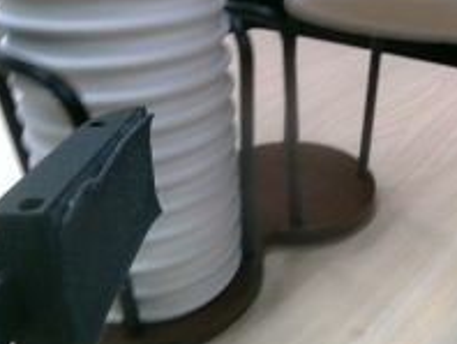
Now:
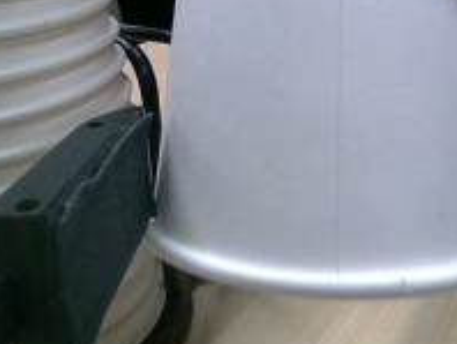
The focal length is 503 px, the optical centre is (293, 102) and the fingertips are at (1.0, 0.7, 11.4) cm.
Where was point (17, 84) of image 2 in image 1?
[147, 34]
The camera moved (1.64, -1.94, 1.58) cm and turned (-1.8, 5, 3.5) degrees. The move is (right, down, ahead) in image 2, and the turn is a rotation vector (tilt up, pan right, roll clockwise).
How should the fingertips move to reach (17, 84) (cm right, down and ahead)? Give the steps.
Match in image 1: (147, 34)
Lens distortion: small
With the camera's turn undone = (147, 34) rotated by (1.8, -5, -3.5) degrees = (93, 26)
Disparity in x = 93 − 17 = 76 px
Pixels from centre = 93 − 293 = -200 px
Depth = (focal length × move right − pixels from centre × move ahead) ÷ disparity = (503 × 1.64 − (-200) × 1.58) ÷ 76 = (824.92 − (-316)) ÷ 76 = 1140.92 ÷ 76 = 15.0 cm
Right of the camera = (x − centre x) × depth ÷ focal length = (17 − 293) × 15.0 ÷ 503 = -8.2 cm
Down from the camera = (y − centre y) × depth ÷ focal length = (84 − 102) × 15.0 ÷ 503 = -0.5 cm
Offset = (right, down, depth) − fingertips = (-8.2, -0.5, 15.0) − (1.0, 0.7, 11.4) = (-9.2, -1.2, 3.6) cm
Is that point where the fingertips would close? no
